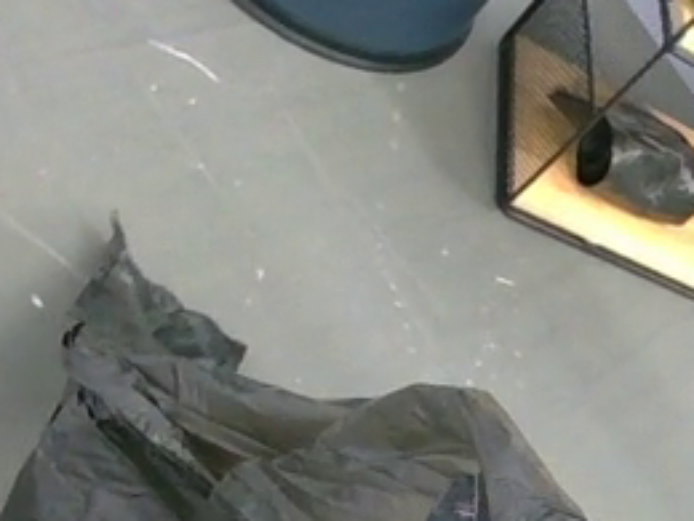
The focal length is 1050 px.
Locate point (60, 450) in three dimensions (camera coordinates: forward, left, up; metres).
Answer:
(0.433, 0.114, -0.077)

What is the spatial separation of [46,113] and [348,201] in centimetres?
16.4

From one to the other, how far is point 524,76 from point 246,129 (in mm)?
224

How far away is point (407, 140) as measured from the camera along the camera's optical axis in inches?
25.65

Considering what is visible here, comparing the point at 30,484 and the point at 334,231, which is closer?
the point at 30,484

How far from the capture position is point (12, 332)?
0.47 metres

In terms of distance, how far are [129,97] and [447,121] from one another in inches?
8.22

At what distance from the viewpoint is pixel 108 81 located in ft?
1.85

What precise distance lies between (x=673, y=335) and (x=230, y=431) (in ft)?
1.13

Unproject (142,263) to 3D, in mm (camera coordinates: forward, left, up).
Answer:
(518, 96, -3)

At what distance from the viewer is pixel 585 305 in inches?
25.73

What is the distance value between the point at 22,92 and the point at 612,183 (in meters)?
0.35

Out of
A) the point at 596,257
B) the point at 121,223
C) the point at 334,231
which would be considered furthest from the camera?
the point at 596,257

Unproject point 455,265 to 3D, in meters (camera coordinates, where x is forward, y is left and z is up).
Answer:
(0.617, -0.065, -0.004)

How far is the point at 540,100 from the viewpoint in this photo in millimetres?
713

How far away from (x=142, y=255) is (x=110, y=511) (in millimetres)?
135

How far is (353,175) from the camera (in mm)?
615

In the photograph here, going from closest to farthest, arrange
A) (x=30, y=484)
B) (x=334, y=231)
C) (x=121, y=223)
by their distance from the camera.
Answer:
1. (x=30, y=484)
2. (x=121, y=223)
3. (x=334, y=231)

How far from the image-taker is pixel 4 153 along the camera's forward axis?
0.51m

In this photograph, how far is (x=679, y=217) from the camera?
2.285 ft

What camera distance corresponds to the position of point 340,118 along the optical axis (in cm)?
63.3
